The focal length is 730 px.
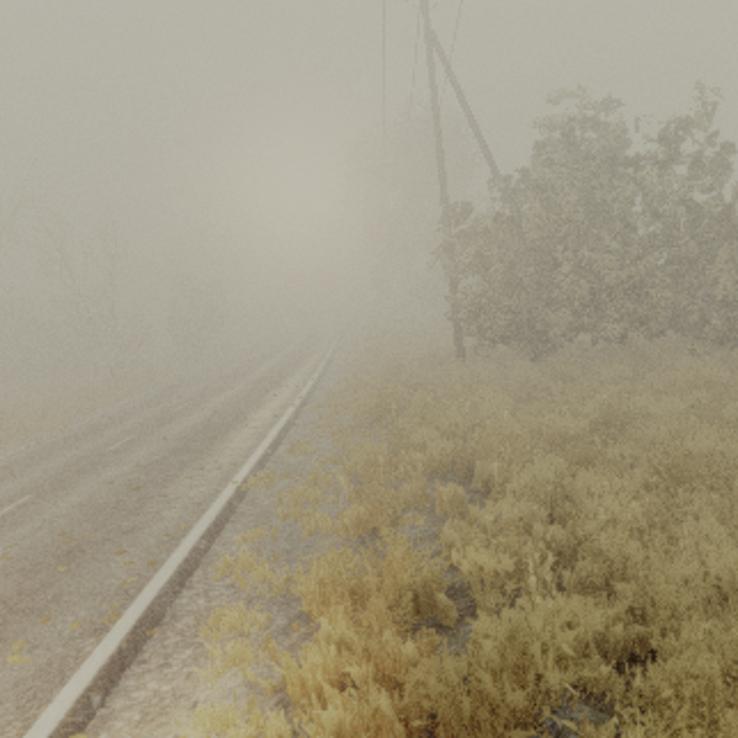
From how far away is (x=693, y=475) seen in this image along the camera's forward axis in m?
8.59

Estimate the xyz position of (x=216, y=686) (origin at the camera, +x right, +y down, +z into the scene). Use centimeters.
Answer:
(-117, 236, 580)

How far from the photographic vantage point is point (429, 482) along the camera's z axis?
1057 cm

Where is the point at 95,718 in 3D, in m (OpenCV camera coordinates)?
(-1.99, 2.47, 5.48)

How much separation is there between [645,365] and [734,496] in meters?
9.31

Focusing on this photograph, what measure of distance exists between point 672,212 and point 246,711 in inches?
530

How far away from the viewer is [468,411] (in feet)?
48.5

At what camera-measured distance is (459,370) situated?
64.4 feet

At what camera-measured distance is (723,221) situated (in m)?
15.9

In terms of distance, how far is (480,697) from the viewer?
15.5ft

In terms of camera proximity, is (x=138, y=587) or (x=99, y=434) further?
(x=99, y=434)

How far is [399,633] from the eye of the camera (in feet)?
18.9

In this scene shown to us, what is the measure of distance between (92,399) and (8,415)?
3.79 m

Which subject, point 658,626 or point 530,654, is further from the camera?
point 658,626

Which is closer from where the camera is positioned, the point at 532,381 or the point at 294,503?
the point at 294,503

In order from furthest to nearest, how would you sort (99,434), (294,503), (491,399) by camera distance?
(99,434) → (491,399) → (294,503)

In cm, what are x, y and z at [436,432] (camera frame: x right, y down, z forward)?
(107, 96, 1232)

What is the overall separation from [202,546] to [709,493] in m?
5.65

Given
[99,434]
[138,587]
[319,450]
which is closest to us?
[138,587]

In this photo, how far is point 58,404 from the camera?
2951cm
